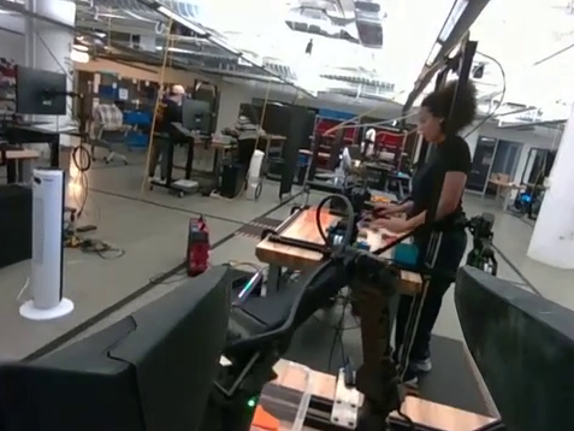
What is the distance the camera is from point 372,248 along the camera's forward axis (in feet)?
6.359

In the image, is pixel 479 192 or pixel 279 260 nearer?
pixel 279 260

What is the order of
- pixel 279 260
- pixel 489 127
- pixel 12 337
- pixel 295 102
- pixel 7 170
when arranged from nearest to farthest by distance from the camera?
pixel 279 260
pixel 12 337
pixel 7 170
pixel 489 127
pixel 295 102

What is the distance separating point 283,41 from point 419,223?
4252 millimetres

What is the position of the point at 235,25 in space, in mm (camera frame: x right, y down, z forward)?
(-685, -2533, 5258)

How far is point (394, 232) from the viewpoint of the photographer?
2.098 meters

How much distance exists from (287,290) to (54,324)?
8.060ft

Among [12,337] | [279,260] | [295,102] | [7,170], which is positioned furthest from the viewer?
[295,102]

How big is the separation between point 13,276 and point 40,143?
1241mm

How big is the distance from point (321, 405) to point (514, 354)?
0.827 m

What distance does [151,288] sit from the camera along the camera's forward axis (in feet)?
10.043

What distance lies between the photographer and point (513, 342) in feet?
0.254

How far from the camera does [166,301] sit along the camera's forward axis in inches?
3.20

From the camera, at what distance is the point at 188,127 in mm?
5484

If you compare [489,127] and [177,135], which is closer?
[489,127]

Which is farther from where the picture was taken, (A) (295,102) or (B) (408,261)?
(A) (295,102)

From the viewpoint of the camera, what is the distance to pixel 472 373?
2490 millimetres

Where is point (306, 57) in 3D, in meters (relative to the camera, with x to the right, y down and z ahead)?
(0.267, -2.146, 5.283)

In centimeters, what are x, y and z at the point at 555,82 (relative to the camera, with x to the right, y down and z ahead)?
(324.8, -161.2, 448.7)

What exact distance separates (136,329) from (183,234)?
443.8 cm

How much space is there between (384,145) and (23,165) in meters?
3.743

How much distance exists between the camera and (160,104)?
556.6 cm

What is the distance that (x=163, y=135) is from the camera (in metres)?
5.617
